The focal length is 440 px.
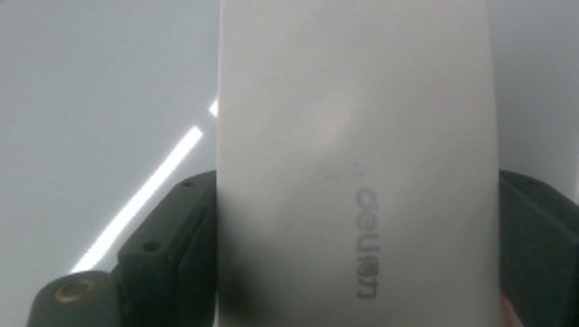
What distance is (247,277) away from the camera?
0.09 meters

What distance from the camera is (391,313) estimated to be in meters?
0.09

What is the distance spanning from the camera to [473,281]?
3.51 inches

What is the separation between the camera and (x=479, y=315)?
0.09 m

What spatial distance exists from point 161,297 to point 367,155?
0.159 ft

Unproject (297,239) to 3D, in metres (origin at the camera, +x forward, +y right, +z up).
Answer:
(0.090, 0.002, -0.016)

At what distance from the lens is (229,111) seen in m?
0.09

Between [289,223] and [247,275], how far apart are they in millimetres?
14

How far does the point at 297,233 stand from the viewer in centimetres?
9.0

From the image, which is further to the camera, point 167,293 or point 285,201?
point 285,201

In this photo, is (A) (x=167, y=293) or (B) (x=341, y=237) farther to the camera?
(B) (x=341, y=237)

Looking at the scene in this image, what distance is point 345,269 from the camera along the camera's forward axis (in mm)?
89

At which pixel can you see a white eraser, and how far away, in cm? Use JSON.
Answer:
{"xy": [359, 193], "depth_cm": 9.0}

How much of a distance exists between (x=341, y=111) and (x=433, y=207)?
2.8 centimetres

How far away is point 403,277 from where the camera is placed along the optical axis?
0.09 m

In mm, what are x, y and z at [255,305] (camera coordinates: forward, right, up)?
(89, -7, -29)

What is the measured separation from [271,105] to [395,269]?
4.3cm
